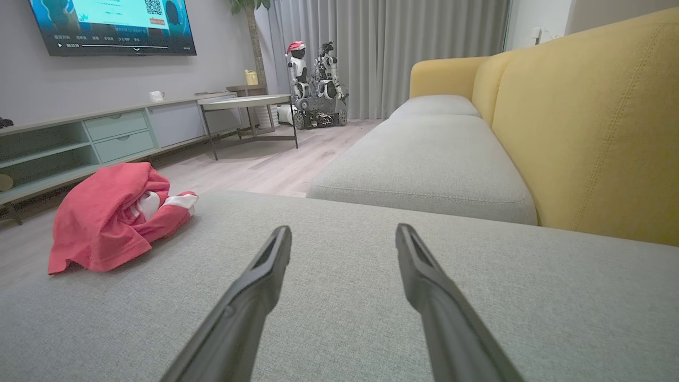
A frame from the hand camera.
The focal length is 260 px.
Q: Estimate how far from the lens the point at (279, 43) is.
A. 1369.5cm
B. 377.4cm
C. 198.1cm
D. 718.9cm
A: B
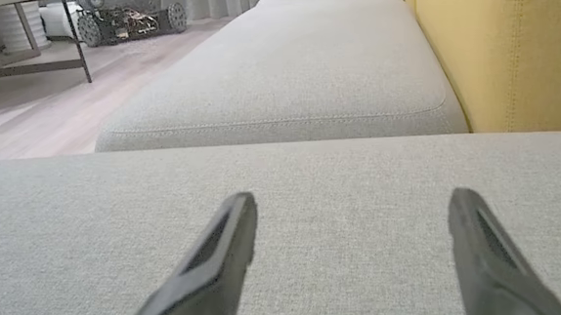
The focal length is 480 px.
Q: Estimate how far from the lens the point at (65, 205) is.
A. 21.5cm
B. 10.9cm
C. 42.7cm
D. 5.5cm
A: C
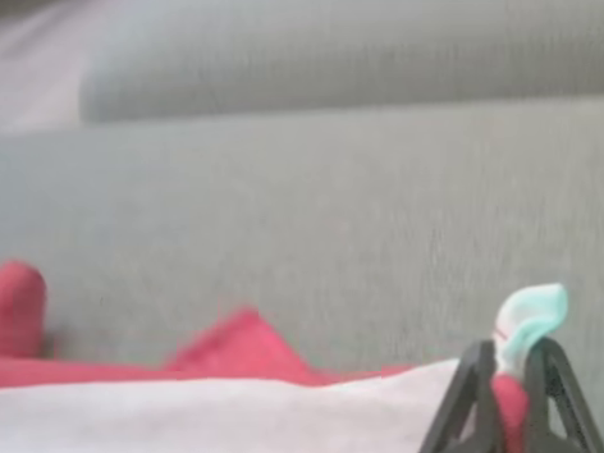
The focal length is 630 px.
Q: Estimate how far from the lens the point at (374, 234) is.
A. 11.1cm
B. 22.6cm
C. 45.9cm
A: B
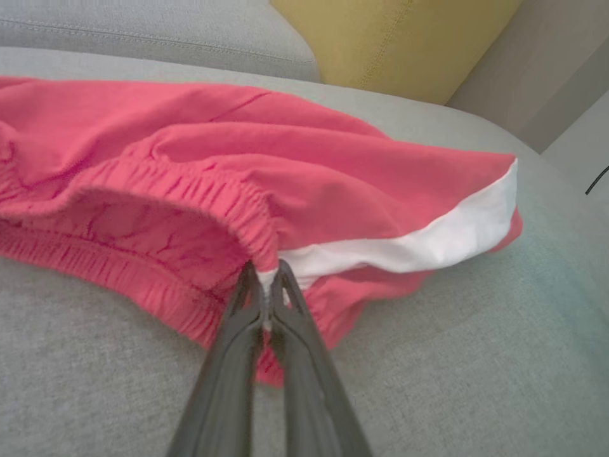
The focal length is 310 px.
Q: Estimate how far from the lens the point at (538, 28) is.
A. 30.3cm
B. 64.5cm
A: B
